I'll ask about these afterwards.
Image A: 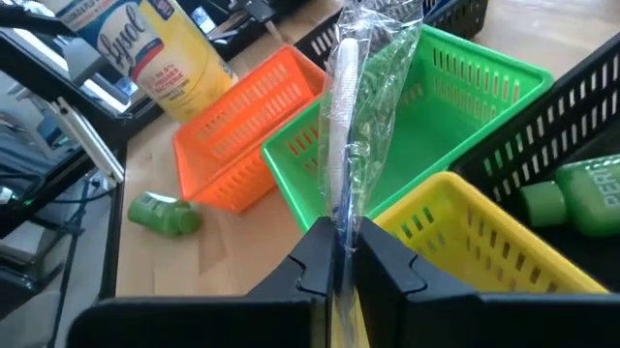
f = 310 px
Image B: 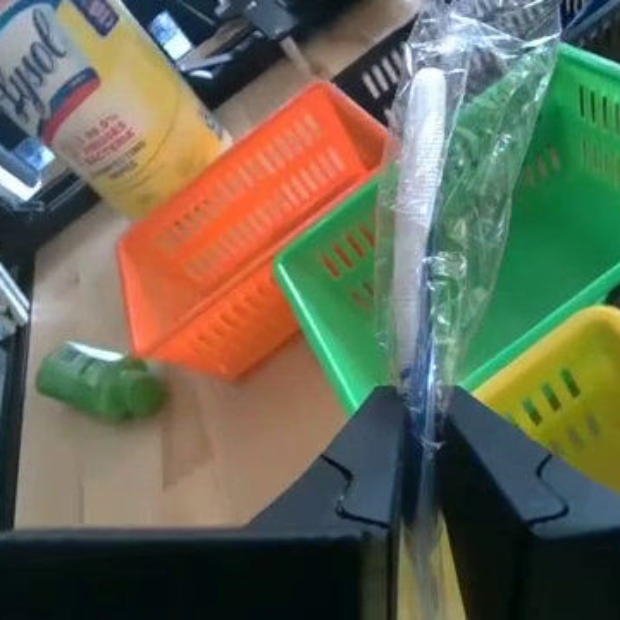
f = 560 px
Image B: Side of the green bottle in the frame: left.
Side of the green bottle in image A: left.
